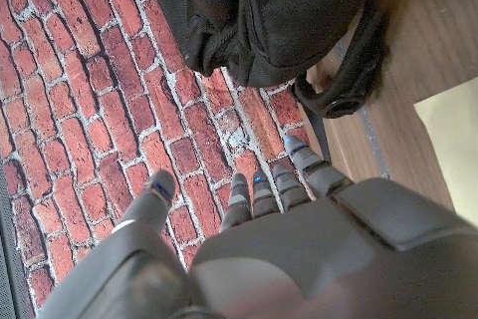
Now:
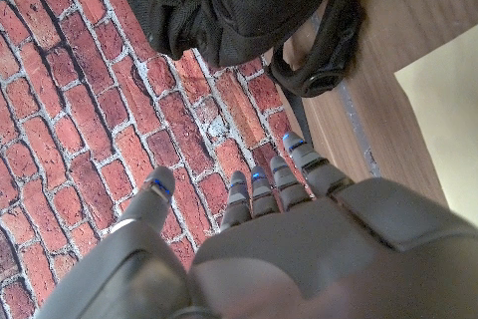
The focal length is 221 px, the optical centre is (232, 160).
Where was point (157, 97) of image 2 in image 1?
[183, 106]
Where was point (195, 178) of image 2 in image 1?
[213, 186]
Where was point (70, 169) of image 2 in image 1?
[98, 168]
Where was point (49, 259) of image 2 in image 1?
[72, 250]
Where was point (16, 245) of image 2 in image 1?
[45, 234]
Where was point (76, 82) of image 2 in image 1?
[110, 88]
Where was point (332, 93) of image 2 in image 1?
[353, 116]
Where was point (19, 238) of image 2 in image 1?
[48, 228]
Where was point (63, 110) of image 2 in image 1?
[97, 113]
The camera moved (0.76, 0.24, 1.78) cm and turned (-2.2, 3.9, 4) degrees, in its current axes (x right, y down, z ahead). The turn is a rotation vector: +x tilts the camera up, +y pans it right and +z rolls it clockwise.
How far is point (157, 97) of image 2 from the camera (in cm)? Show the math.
Match in image 1: (183, 106)
Lens distortion: small, but non-square pixels can throw off triangulation
Depth by eye ~ 53.9 cm
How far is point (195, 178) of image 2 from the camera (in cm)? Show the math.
Match in image 1: (213, 186)
Lens distortion: small
Corrected for the turn = (213, 186) rotated by (2.2, -3.9, -4) degrees = (199, 179)
Disparity in x = 199 - 195 = 4 px, too small to triangulate
Depth by eye ~ 53.4 cm
